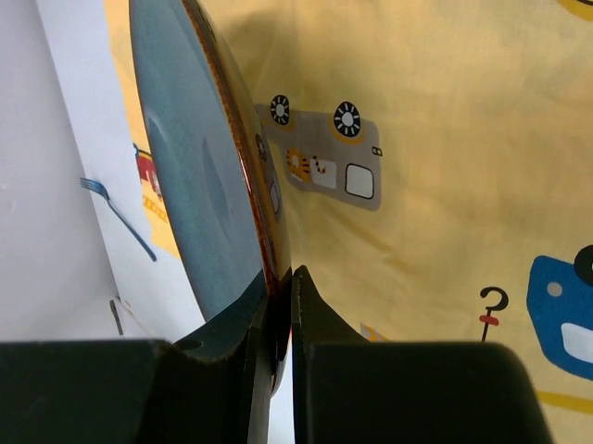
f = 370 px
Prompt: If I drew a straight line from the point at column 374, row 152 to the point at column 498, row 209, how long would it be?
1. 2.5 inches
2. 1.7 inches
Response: 1

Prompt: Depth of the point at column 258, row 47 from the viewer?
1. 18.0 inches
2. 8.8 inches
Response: 2

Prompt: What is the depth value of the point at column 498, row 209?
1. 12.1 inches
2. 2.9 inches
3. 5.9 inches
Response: 3

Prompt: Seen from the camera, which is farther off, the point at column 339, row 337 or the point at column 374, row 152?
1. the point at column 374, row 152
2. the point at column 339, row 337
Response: 1

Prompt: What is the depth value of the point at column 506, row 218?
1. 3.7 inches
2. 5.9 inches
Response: 2

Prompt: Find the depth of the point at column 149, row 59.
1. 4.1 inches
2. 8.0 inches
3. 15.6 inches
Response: 2

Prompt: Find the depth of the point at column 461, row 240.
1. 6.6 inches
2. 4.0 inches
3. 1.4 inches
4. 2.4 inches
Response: 1

